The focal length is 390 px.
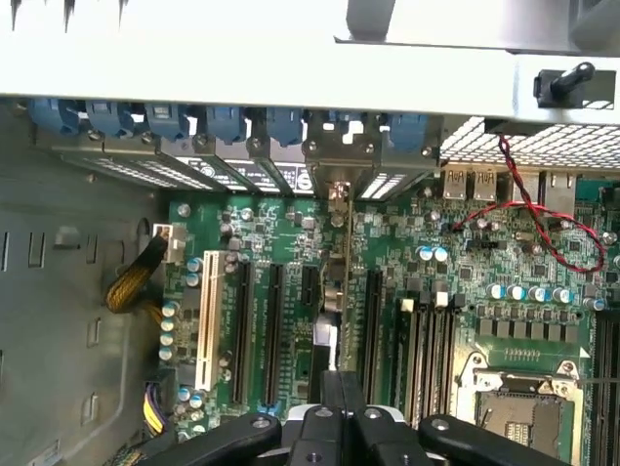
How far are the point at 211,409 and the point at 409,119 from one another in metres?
0.217

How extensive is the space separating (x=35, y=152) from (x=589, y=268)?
0.299 metres

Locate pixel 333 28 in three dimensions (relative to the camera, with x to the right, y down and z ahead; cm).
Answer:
(1.6, -14.3, 26.8)

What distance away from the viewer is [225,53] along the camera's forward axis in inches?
3.89

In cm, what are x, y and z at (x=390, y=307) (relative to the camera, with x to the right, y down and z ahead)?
(5.1, 4.7, 24.4)

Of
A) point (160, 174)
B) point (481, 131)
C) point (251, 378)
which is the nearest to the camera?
point (481, 131)

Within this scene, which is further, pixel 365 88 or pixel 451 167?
pixel 451 167

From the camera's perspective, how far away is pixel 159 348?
0.260 m

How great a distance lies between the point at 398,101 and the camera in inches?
3.81

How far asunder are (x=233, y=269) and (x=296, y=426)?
0.509ft

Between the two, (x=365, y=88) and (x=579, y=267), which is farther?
(x=579, y=267)

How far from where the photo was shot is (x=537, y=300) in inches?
9.18

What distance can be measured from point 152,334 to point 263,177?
139 millimetres

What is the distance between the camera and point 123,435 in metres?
0.223

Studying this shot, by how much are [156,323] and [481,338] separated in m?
0.213

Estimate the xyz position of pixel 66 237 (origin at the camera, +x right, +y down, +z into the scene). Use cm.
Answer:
(-10.7, 0.2, 16.7)

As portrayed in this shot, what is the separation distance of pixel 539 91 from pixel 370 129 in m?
0.056

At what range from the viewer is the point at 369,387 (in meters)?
0.239

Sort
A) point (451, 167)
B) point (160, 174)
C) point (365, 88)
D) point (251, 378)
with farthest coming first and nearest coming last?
point (251, 378)
point (451, 167)
point (160, 174)
point (365, 88)

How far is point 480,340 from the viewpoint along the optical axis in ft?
0.788

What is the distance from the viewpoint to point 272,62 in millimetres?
98

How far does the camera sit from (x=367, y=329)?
0.239 meters

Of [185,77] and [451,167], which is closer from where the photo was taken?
[185,77]
